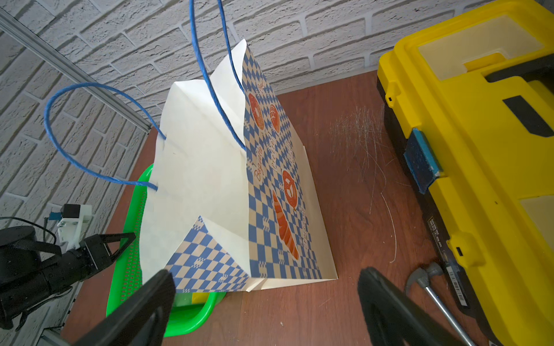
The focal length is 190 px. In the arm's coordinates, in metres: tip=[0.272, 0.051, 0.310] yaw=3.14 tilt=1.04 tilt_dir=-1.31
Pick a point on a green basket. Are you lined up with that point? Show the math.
Green basket: pixel (187, 317)
Where the gripper would land, going straight down: (341, 287)
Error right in the image ≈ -0.266 m
Error up in the image ≈ -0.045 m
Image right, in the arm's axes = (cos(yaw), sin(yaw)) = (cos(3.14), sin(3.14)) = (-1.000, 0.002)
Image up, in the arm's axes = (-sin(yaw), cos(yaw)) = (-0.002, -1.000)
Move = error right * image right + error up * image up = -0.266 * (-1.000, 0.002) + (-0.045) * (-0.002, -1.000) = (0.266, 0.044) m
Goal = tip + move = (0.272, 0.051) + (0.266, 0.044) = (0.538, 0.095) m
Length of the move = sqrt(0.266^2 + 0.044^2) = 0.270 m
Lined up (within 0.02 m)? 0.270 >= 0.02, so no
